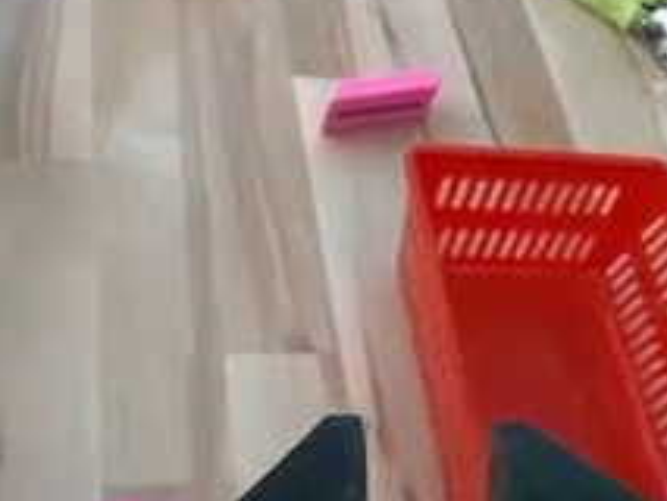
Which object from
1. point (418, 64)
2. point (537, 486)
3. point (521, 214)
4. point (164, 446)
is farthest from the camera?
point (418, 64)

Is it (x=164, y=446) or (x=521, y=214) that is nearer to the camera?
(x=164, y=446)

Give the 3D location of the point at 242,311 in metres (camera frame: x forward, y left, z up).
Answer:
(0.381, 0.034, -0.023)

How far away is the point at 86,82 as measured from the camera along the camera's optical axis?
0.432 m

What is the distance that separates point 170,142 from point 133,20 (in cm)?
7.4

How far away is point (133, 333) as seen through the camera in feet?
1.195

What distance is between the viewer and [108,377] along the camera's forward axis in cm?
35.1

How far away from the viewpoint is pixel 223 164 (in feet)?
1.386

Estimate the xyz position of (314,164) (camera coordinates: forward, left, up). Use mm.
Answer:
(434, 8, 36)

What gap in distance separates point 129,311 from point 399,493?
0.117m

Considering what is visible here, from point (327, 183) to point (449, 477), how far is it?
0.472 ft

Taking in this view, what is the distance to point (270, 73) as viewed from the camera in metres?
0.462

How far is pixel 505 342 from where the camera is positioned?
0.398 meters

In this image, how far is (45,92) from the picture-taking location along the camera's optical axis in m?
0.424

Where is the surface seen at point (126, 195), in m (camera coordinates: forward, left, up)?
(0.401, 0.081, 0.021)

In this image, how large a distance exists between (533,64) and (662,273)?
159mm

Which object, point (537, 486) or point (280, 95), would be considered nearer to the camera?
point (537, 486)

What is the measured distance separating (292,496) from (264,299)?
0.995 ft

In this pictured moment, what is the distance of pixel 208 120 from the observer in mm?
435

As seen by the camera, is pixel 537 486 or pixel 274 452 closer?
pixel 537 486

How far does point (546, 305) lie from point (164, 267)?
0.154 metres

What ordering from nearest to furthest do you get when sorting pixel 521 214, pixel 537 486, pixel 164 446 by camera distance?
1. pixel 537 486
2. pixel 164 446
3. pixel 521 214

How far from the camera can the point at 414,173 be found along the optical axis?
361 mm
